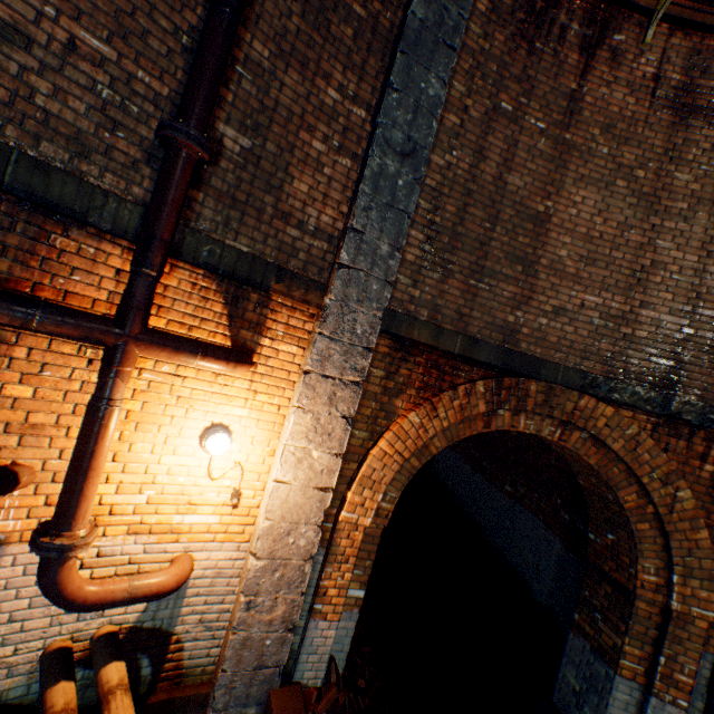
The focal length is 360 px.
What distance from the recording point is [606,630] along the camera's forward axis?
15.3 ft

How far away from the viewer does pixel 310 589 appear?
13.2 ft

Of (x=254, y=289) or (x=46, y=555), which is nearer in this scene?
(x=46, y=555)

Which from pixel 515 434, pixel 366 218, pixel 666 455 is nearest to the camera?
pixel 366 218

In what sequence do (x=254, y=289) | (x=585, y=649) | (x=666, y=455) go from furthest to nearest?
(x=585, y=649) > (x=666, y=455) > (x=254, y=289)

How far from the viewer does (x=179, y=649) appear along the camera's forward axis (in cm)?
349

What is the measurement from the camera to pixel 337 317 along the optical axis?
3674mm

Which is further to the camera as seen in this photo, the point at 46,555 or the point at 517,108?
the point at 517,108

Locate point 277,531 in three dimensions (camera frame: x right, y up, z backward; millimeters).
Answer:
(-808, -1769, -3617)

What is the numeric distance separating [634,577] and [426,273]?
14.9 feet

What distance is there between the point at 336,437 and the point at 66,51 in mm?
3665

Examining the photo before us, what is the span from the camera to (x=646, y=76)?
4668 mm

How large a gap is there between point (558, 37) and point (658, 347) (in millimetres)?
4140

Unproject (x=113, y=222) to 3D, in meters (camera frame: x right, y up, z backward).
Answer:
(-1.81, 1.00, -2.65)

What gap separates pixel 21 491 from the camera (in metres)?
2.64

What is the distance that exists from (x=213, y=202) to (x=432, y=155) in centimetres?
257

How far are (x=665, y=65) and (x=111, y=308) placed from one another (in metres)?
7.14

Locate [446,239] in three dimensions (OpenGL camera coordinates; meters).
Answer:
(1.08, 1.41, -4.29)

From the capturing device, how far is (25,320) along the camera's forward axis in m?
2.21

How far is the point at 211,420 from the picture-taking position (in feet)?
11.1

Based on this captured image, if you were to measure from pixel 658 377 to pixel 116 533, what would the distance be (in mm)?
6163

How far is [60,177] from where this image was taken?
2.42m

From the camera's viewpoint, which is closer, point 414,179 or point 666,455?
point 414,179
